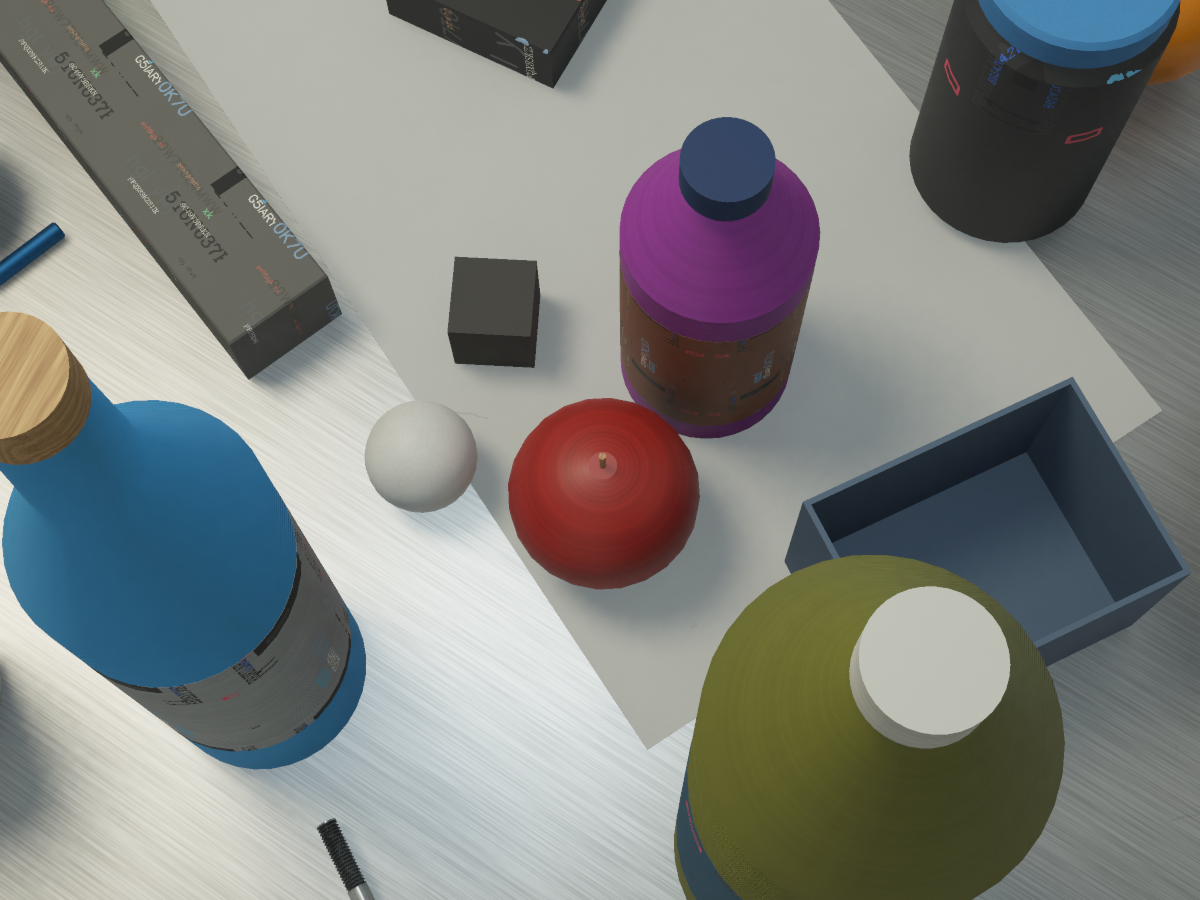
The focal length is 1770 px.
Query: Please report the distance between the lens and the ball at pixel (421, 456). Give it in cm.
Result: 65.2
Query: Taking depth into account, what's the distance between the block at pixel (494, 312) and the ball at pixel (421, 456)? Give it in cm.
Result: 6.7
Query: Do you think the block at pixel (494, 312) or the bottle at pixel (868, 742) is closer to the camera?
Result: bottle
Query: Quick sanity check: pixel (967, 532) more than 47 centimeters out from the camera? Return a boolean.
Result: true
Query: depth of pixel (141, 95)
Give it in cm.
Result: 70.9
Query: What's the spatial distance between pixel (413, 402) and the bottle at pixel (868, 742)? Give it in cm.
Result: 33.1
